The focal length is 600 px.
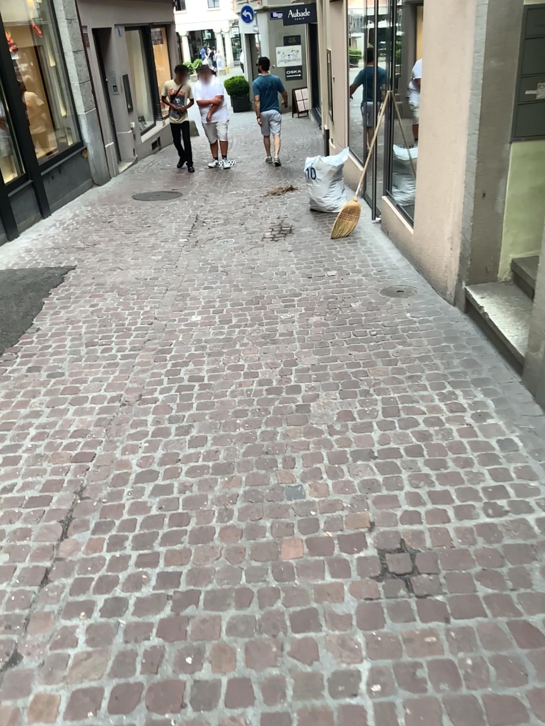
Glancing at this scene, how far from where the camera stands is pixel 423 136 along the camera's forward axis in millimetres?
4391

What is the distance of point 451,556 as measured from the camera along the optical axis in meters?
2.07

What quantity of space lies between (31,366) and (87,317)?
78cm

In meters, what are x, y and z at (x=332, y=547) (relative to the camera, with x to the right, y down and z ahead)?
(0.22, 0.69, 2.16)

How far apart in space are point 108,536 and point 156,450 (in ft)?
1.89

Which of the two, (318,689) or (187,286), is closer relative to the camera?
(318,689)

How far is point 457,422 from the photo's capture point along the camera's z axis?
281cm

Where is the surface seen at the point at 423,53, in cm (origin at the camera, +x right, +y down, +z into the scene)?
(106, -210, 420)

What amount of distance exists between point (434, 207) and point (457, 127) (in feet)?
2.52

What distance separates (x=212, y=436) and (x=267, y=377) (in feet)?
2.06

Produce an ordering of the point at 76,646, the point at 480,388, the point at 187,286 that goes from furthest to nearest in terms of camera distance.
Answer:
1. the point at 187,286
2. the point at 480,388
3. the point at 76,646

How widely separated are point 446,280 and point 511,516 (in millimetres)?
2246

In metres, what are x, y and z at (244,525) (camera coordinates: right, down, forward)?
(-0.10, 0.65, 2.31)

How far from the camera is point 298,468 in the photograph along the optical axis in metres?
2.61

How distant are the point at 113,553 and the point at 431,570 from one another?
1142 mm

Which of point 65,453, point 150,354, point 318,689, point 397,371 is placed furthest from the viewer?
point 150,354

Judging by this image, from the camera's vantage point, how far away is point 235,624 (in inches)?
74.7

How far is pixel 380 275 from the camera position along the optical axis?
16.0 feet

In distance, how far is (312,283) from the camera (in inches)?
189

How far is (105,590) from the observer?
6.81ft

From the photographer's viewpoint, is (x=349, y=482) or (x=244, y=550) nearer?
(x=244, y=550)

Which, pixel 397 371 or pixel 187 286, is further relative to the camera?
pixel 187 286

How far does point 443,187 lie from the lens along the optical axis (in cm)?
400
